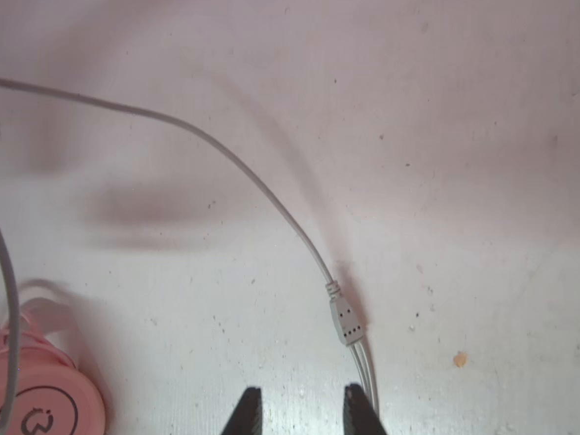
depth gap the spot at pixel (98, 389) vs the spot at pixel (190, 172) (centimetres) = 5
